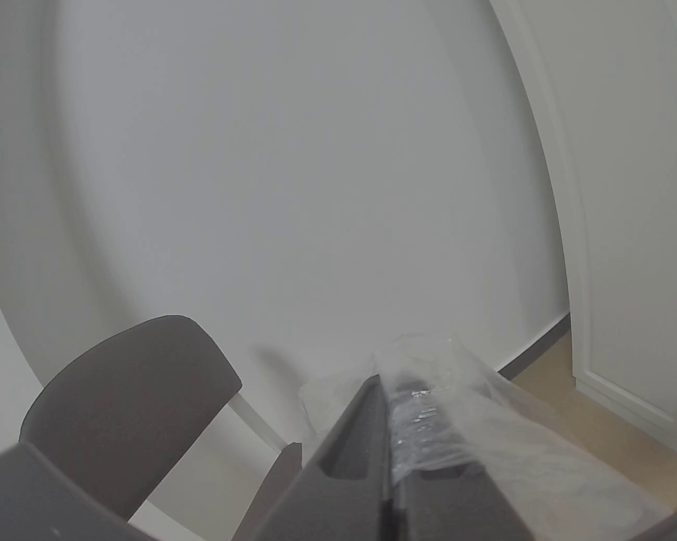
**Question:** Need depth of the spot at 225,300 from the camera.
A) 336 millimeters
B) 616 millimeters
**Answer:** B

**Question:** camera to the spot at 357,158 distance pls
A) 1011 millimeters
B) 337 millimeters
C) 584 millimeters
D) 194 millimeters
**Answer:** C

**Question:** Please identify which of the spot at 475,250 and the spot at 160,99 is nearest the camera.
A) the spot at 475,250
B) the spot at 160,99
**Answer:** B

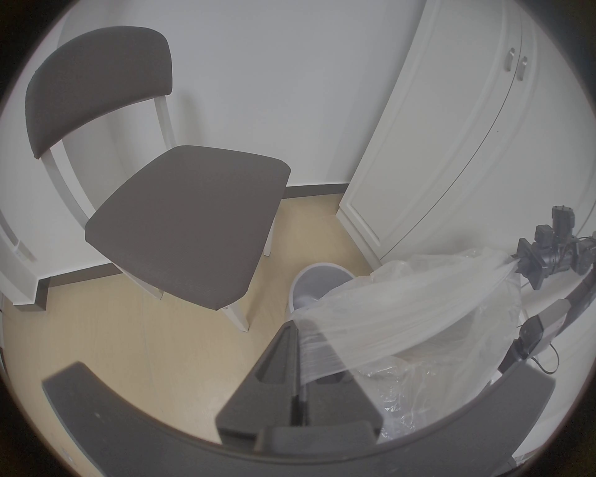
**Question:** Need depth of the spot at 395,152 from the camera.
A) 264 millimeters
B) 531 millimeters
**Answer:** B

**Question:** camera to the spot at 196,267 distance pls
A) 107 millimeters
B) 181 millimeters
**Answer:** B

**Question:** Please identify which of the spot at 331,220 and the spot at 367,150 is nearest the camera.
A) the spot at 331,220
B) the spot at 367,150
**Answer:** B

